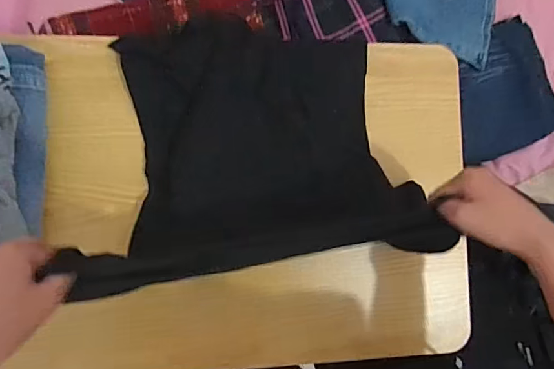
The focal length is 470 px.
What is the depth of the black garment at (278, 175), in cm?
52.7
